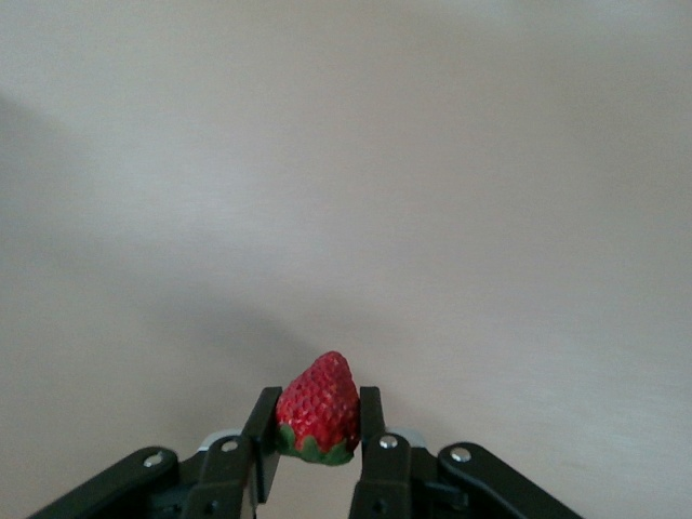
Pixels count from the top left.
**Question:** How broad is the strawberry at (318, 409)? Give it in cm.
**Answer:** 2.9 cm

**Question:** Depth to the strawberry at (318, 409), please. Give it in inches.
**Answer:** 5.5 in

